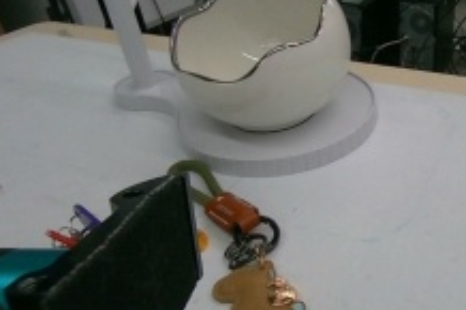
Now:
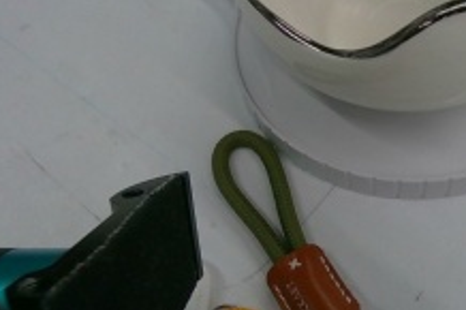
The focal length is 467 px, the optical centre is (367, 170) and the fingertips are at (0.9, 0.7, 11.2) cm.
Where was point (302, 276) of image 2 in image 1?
[224, 200]
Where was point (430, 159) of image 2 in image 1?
[293, 148]
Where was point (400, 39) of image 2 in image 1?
[256, 68]
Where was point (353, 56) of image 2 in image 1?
[236, 81]
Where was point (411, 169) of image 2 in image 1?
[283, 153]
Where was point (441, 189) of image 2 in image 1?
[301, 162]
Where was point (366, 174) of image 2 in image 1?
[258, 158]
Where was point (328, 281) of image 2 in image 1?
[239, 199]
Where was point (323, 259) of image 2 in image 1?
[236, 196]
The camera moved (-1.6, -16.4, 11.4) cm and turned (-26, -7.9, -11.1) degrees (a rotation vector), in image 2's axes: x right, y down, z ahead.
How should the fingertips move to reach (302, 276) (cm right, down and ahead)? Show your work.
Same point in image 1: (224, 200)
Lens distortion: small
Corrected for the turn = (224, 200) rotated by (26, 7.9, 11.1) degrees = (301, -43)
Parallax in y = -43 - 276 = -319 px
Pixels from centre = -43 - 170 = -213 px
Depth = (focal length · move down - pixels from centre · move ahead) / parallax = (467 · (-16.4) - (-213) · 11.4) / (-319) = (-7658.8 - (-2428.2)) / (-319) = -5230.6 / (-319) = 16.4 cm
Right of the camera = (x - centre x) · depth / focal length = (302 - 367) · 16.4 / 467 = -2.3 cm
Down from the camera = (y - centre y) · depth / focal length = (276 - 170) · 16.4 / 467 = 3.7 cm
From the fingertips = (right, down, depth) - fingertips = (-2.3, 3.7, 16.4) - (0.9, 0.7, 11.2) = (-3.2, 3.0, 5.2) cm
Between the fingers? no
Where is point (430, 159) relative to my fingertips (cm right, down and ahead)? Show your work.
Same point in image 1: (293, 148)
Lens distortion: small
Corrected for the turn = (293, 148) rotated by (26, 7.9, 11.1) degrees = (382, -93)
Parallax in y = -93 - 159 = -252 px
Pixels from centre = -93 - 170 = -263 px
Depth = (focal length · move down - pixels from centre · move ahead) / parallax = (467 · (-16.4) - (-263) · 11.4) / (-252) = (-7658.8 - (-2998.2)) / (-252) = -4660.6 / (-252) = 18.5 cm
Right of the camera = (x - centre x) · depth / focal length = (430 - 367) · 18.5 / 467 = 2.5 cm
Down from the camera = (y - centre y) · depth / focal length = (159 - 170) · 18.5 / 467 = -0.4 cm
From the fingertips = (right, down, depth) - fingertips = (2.5, -0.4, 18.5) - (0.9, 0.7, 11.2) = (1.6, -1.1, 7.3) cm
Between the fingers? no
